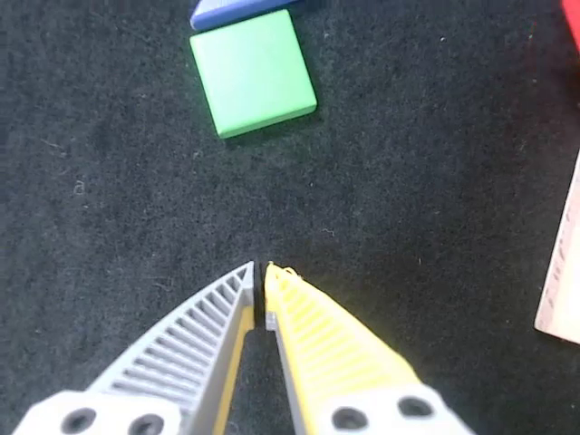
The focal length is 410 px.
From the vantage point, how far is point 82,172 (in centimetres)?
16.4

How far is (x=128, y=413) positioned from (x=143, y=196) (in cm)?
10.2

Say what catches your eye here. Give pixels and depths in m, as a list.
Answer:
- green square (255,73): 0.152 m

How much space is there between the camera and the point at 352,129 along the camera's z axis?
6.32 inches

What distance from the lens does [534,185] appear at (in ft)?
0.51

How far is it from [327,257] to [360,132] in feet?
0.17

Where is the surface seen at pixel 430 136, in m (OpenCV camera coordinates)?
(0.055, -0.031, 0.159)

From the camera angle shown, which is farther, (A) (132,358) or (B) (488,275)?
(B) (488,275)

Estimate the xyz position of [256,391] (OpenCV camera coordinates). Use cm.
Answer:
(-1.2, 6.6, 15.4)

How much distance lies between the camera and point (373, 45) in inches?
6.43

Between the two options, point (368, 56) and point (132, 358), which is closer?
point (132, 358)

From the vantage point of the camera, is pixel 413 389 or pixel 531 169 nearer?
pixel 413 389

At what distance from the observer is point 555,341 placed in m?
0.15

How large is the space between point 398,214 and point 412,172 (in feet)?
0.06

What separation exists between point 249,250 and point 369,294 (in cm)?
4.9

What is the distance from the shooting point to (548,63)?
159 mm

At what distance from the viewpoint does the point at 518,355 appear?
15.1cm

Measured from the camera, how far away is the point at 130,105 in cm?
16.5
